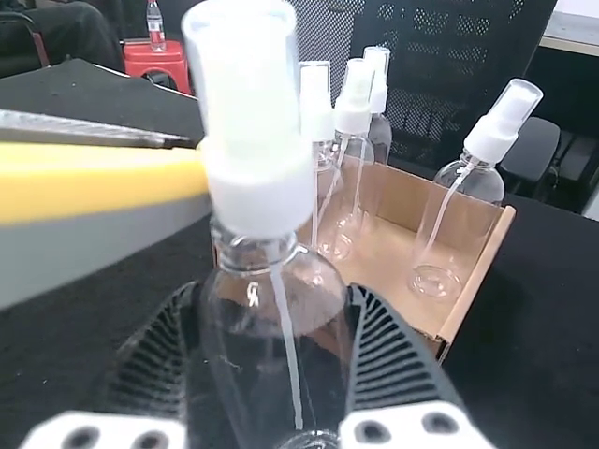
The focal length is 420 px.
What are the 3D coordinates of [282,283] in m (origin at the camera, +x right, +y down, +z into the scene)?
(-0.003, 0.016, 0.108)

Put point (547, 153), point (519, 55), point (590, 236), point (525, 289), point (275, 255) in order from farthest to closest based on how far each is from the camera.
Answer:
point (547, 153)
point (519, 55)
point (590, 236)
point (525, 289)
point (275, 255)

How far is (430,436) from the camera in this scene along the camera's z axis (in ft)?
0.252

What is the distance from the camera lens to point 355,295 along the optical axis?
0.121m

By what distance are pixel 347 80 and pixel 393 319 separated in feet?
0.586

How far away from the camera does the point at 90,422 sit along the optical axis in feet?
0.251

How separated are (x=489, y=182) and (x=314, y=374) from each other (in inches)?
7.00

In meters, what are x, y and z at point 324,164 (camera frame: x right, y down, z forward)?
(0.017, -0.031, 0.238)

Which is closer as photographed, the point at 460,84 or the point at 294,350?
the point at 294,350

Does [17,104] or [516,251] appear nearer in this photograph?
[516,251]

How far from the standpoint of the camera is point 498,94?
53.8 centimetres

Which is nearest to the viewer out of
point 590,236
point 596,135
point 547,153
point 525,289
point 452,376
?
point 452,376

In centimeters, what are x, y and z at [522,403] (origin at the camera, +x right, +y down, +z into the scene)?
(12.5, 10.0, 23.3)

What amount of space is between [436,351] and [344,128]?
0.139 m

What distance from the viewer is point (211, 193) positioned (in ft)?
0.309

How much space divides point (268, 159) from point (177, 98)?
486 mm

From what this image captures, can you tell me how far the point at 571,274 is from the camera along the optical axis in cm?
31.8

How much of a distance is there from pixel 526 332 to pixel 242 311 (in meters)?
0.233

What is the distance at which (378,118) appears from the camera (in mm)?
288

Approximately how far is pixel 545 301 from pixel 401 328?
0.788 feet

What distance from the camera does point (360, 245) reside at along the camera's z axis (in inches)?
12.86

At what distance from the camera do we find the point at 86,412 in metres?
0.079

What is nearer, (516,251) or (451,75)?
(516,251)
